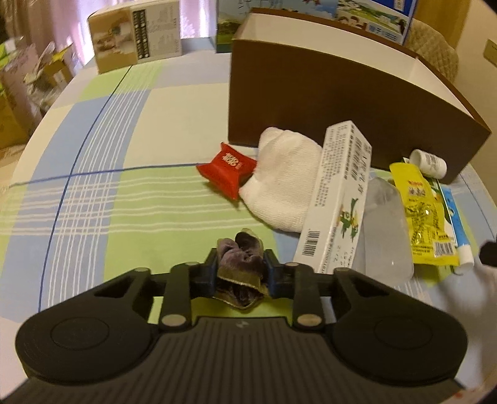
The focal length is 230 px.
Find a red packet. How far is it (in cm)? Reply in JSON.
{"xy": [228, 169], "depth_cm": 20.0}
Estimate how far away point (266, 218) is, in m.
0.19
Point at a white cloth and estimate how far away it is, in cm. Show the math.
Pixel: (284, 183)
Opposite edges: (266, 223), (294, 132)
Span in pixels = √((294 - 266)² + (223 - 132)²) = 95 px
Real span ≈ 7.9 cm
Depth = focal length × real span / span in pixels = 230 × 7.9 / 95 = 19.1 cm
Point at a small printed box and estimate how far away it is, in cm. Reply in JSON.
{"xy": [136, 37], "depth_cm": 32.7}
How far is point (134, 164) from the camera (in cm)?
22.8
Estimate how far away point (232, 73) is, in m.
0.18
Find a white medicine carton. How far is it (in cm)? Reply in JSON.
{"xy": [336, 199], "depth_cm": 14.7}
